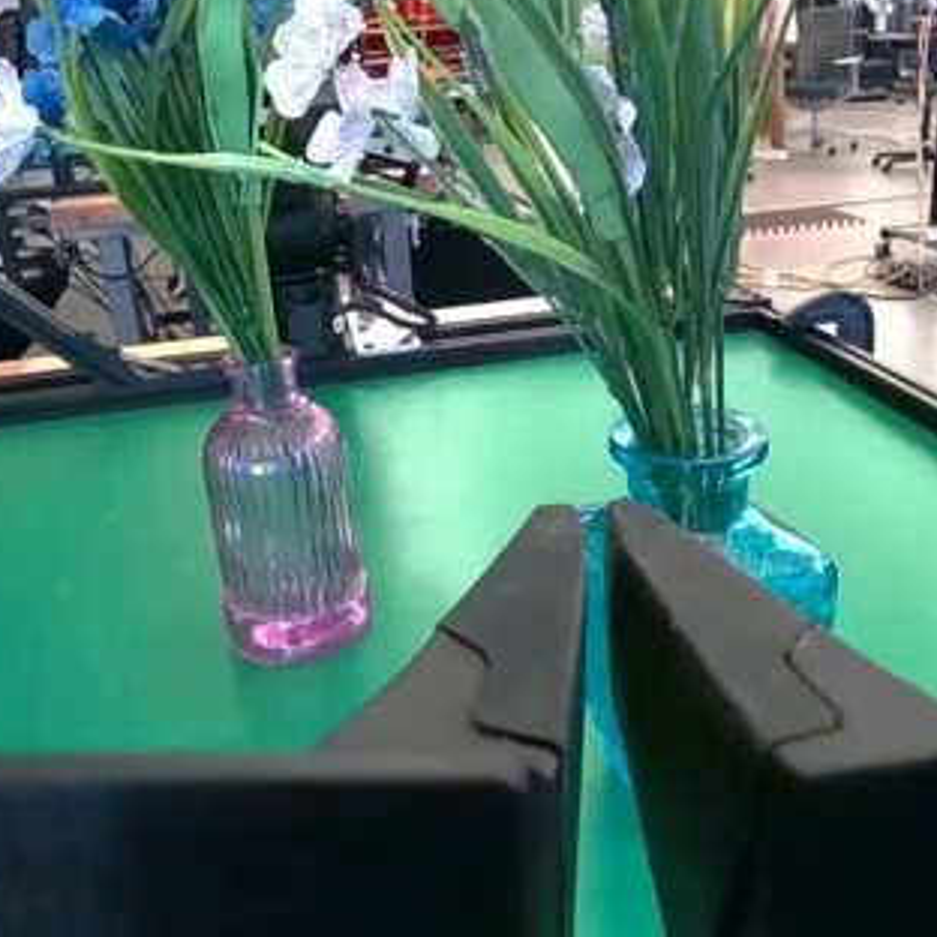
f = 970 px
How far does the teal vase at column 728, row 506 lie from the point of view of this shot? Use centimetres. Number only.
27.1
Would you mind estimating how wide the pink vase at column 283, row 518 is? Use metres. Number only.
0.056
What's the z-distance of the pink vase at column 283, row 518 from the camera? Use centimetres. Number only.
37.5
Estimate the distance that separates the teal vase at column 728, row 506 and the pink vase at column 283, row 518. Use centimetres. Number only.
18.0
